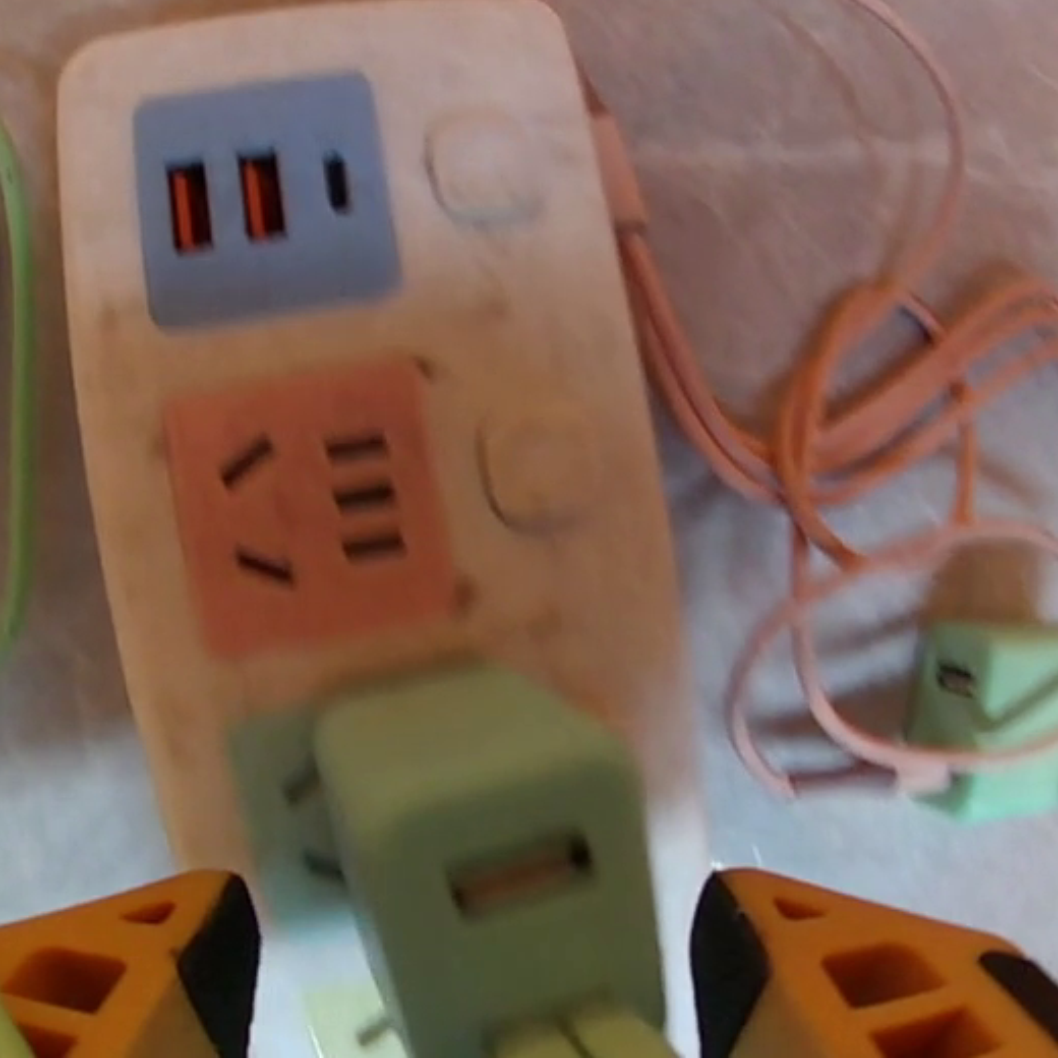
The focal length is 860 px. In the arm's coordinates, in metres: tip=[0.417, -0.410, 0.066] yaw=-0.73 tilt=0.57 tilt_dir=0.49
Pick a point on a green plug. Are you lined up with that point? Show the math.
Green plug: at (481, 796)
Spot straight below the gripper: (478, 892)
Gap right in the image ≈ -0.007 m
Gap up in the image ≈ 0.021 m
Image right, in the arm's axes = (cos(yaw), sin(yaw)) = (cos(-0.73), sin(-0.73)) = (0.745, -0.667)
Image up, in the arm's axes = (-sin(yaw), cos(yaw)) = (0.667, 0.745)
Move = gap right × image right + gap up × image up = -0.007 × (0.745, -0.667) + 0.021 × (0.667, 0.745) = (0.009, 0.020) m
Goal = tip + move = (0.417, -0.410) + (0.009, 0.020) = (0.426, -0.390) m
Distance to move = √(0.009² + 0.020²) = 0.022 m
Lined up (within 0.02 m)? 0.022 ≥ 0.02, so no
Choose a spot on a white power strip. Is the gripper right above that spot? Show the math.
White power strip: at (532, 66)
Spot straight below the gripper: (478, 892)
Gap right in the image ≈ 0.012 m
Gap up in the image ≈ 0.110 m
Image right, in the arm's axes = (cos(yaw), sin(yaw)) = (cos(-0.73), sin(-0.73)) = (0.745, -0.667)
Image up, in the arm's axes = (-sin(yaw), cos(yaw)) = (0.667, 0.745)
Move = gap right × image right + gap up × image up = 0.012 × (0.745, -0.667) + 0.110 × (0.667, 0.745) = (0.082, 0.074) m
Goal = tip + move = (0.417, -0.410) + (0.082, 0.074) = (0.499, -0.336) m
Distance to move = √(0.082² + 0.074²) = 0.110 m
Lined up (within 0.02 m)? 0.110 ≥ 0.02, so no
